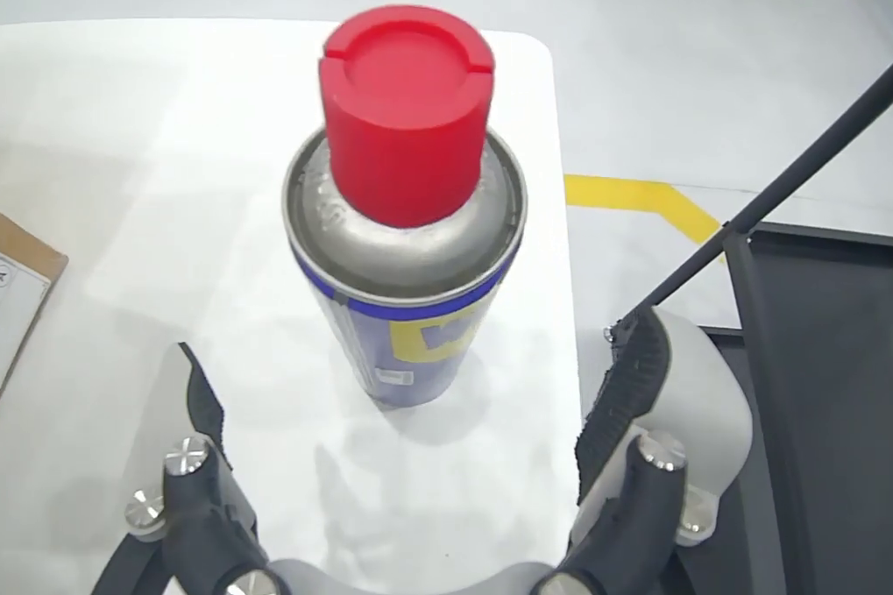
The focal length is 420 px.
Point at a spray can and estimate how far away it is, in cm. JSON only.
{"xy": [403, 204], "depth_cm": 7.8}
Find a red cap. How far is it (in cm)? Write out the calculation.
Position in the image: (407, 79)
Edges: (406, 6), (406, 226)
Size in pixels = 226 − 6 = 220 px
Real size ≈ 3.8 cm
Depth = focal length × real size / size in pixels = 420 × 3.8 / 220 = 7.3 cm
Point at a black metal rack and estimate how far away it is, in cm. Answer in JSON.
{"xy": [863, 355], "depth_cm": 42.8}
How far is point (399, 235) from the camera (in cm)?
8.6
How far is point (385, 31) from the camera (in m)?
0.070
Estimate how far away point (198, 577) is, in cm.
6.3
